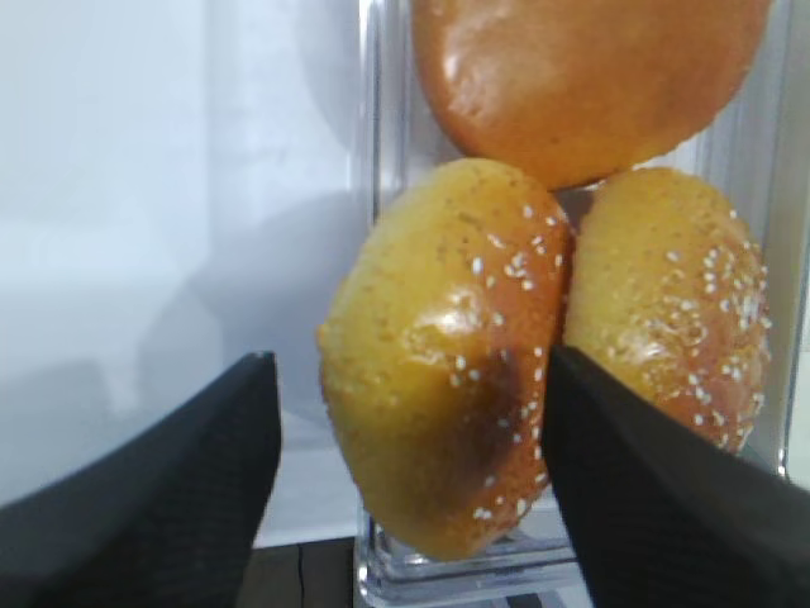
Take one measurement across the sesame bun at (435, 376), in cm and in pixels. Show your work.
Physical size ≈ 8.6 cm
Opposite edges: (417, 551), (458, 161)
Apparent size = √((458 − 417)² + (551 − 161)²) = 392 px
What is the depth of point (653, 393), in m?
0.132
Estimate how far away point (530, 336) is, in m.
0.131
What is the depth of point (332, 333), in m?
0.123
